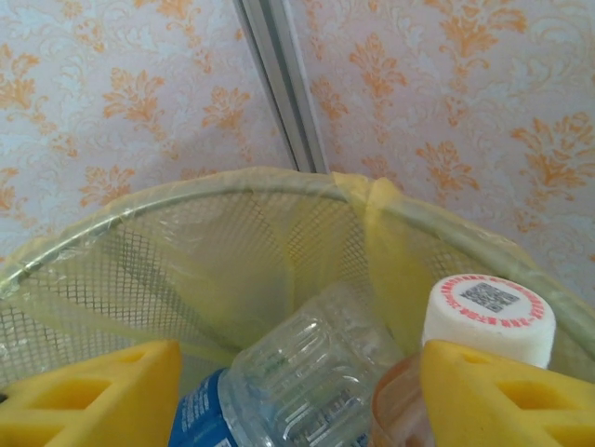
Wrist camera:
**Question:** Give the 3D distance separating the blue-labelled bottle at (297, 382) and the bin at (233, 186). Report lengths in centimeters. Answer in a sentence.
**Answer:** That's roughly 8.5 centimetres.

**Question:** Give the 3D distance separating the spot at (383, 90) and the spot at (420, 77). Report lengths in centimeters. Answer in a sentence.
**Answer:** That's roughly 4.5 centimetres.

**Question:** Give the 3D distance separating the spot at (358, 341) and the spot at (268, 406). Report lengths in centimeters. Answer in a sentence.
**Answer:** That's roughly 4.6 centimetres.

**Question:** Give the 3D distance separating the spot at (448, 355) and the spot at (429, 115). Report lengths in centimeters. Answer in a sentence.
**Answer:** That's roughly 22.1 centimetres.

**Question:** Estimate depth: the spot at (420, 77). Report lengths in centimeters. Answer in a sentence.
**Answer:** The camera is 24.7 centimetres from the spot at (420, 77).

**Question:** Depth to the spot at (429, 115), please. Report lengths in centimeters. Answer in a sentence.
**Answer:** Its depth is about 26.4 centimetres.

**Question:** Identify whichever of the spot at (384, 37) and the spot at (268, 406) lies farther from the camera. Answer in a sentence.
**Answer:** I'd go with the spot at (384, 37).

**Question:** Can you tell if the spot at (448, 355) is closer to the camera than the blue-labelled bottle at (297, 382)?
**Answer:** Yes

